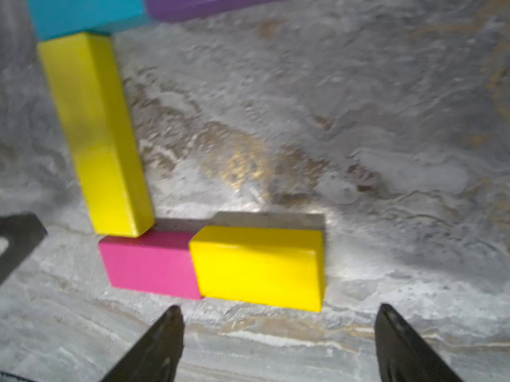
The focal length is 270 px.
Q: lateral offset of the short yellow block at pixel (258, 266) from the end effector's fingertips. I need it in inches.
left 0.4 in

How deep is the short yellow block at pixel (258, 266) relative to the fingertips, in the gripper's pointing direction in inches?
approximately 1.0 in

